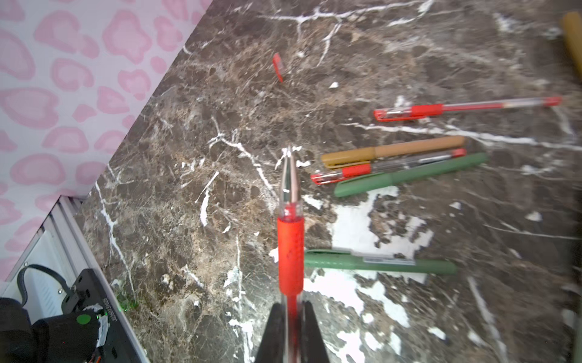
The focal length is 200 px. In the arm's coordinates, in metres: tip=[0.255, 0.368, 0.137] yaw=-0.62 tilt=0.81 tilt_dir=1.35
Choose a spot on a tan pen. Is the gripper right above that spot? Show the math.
Tan pen: pixel (340, 159)
Spot straight below the gripper: (333, 266)
Gap right in the picture ≈ 0.014 m
Gap up in the picture ≈ 0.107 m
Picture right, in the arm's axes = (cos(yaw), sin(yaw)) = (cos(-0.62), sin(-0.62)) = (0.814, -0.581)
Picture up, in the arm's axes = (-sin(yaw), cos(yaw)) = (0.581, 0.814)
Move = gap right × picture right + gap up × picture up = 0.014 × (0.814, -0.581) + 0.107 × (0.581, 0.814) = (0.074, 0.079) m
Goal = tip + move = (0.255, 0.368) + (0.074, 0.079) = (0.329, 0.447) m
Length of the move = √(0.074² + 0.079²) = 0.108 m
Lined up (within 0.02 m)? 0.108 ≥ 0.02, so no
